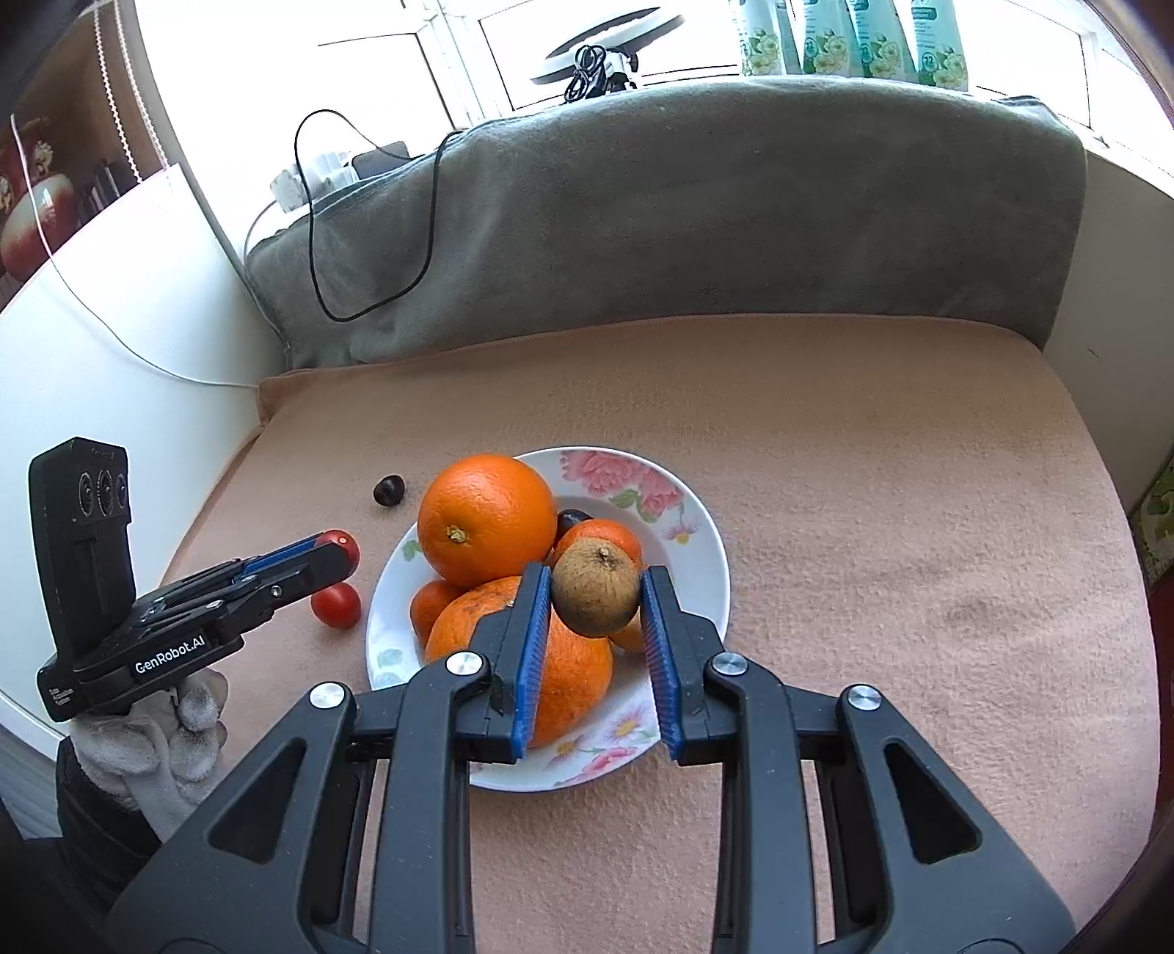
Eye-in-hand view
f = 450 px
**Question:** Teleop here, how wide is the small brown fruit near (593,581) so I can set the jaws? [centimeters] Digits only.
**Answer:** 2.3

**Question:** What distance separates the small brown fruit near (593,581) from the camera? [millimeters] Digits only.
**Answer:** 110

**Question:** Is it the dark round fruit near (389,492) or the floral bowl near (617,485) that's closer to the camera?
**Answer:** floral bowl

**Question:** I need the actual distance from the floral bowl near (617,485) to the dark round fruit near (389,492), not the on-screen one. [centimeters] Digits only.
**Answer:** 17.2

